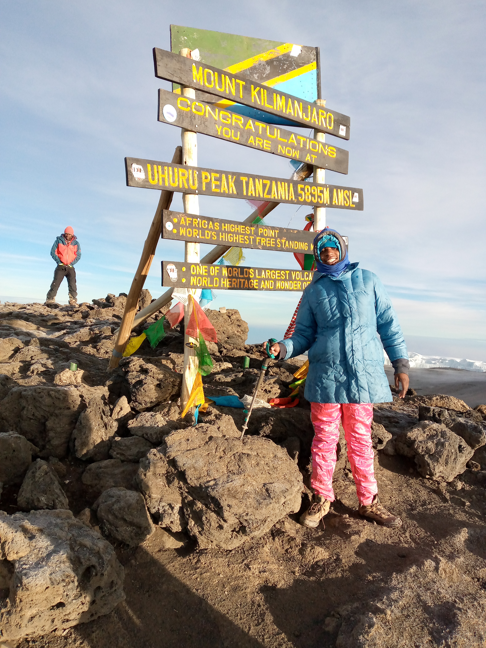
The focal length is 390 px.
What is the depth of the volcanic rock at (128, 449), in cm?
338.7
